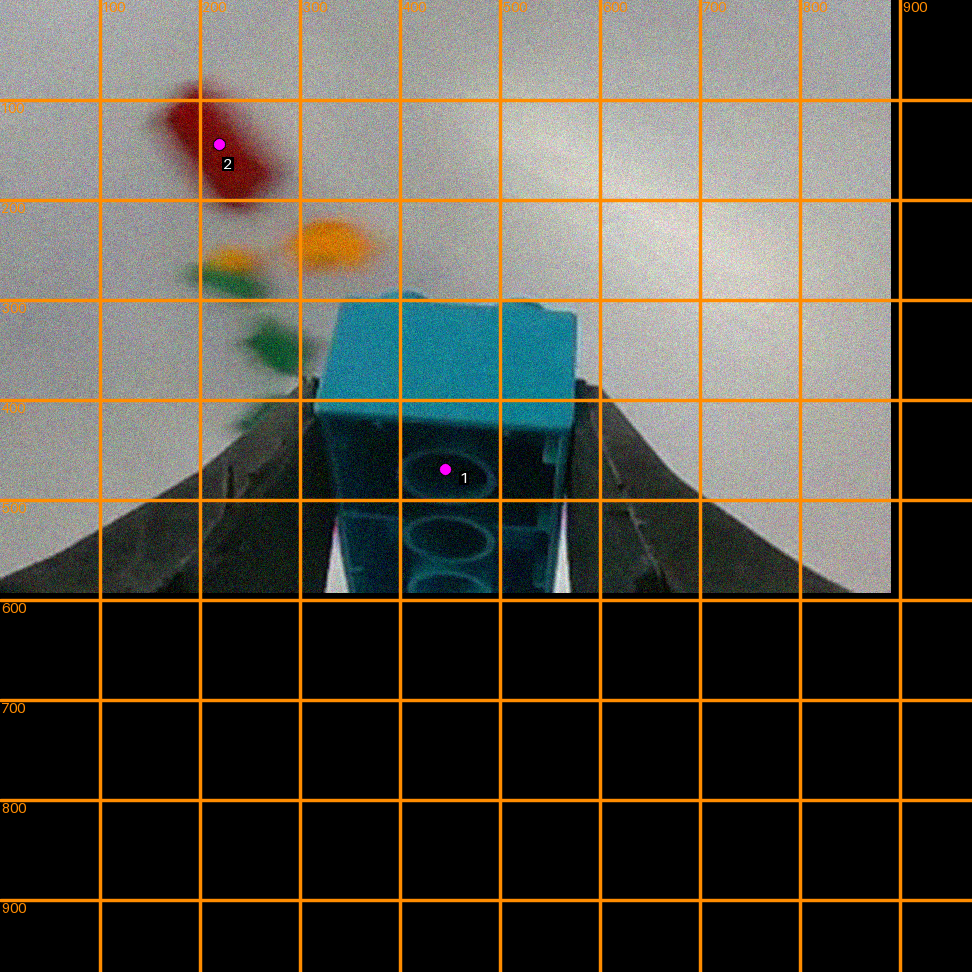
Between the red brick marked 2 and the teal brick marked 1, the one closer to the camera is the teal brick.
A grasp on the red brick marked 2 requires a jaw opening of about 3.6 centimeters.
